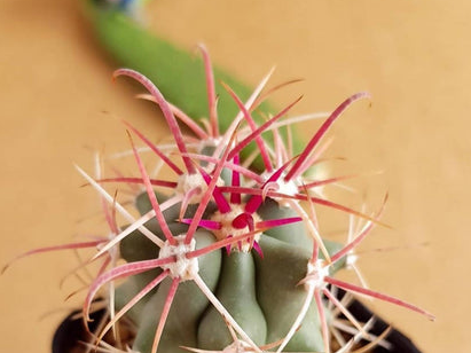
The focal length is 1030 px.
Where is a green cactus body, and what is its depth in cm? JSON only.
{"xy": [243, 299], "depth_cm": 21.4}
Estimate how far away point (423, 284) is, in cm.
35.8
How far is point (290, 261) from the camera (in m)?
0.211
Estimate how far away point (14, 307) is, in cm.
35.9
